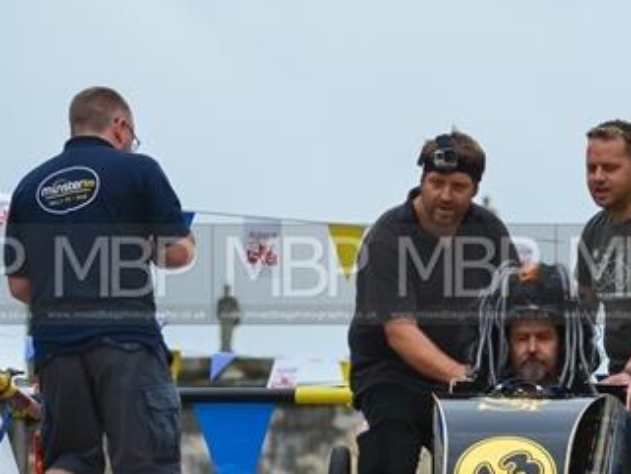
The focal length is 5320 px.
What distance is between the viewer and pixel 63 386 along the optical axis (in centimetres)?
1933

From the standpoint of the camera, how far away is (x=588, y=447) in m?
19.6

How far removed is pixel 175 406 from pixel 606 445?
1.60 metres

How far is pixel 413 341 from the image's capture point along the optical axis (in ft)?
68.2

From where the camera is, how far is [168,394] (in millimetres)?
19520

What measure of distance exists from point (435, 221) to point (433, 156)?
1.04ft

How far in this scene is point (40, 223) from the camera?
1979 cm

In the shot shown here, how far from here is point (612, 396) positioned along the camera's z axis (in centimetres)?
1997

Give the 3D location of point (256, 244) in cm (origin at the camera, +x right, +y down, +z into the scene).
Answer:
(-32, 4, 2847)

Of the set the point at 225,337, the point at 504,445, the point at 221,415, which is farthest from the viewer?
the point at 225,337

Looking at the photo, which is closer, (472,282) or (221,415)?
(472,282)

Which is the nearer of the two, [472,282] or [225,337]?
[472,282]

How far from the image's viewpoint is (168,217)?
19.8 meters

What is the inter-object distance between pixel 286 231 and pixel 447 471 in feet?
30.6

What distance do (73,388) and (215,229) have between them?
9398 millimetres

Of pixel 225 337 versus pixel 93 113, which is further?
pixel 225 337

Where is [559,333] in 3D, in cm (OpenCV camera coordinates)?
(94, 37, 2054)

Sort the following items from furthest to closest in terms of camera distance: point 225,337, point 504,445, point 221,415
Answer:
point 225,337 > point 221,415 > point 504,445

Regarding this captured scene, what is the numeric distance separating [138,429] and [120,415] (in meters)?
0.08

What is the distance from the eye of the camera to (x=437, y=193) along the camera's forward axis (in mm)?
21059

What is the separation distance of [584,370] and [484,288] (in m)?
0.67

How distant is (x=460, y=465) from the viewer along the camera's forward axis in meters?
19.0

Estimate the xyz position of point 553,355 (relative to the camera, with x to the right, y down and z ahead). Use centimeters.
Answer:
(91, 45, 2046)
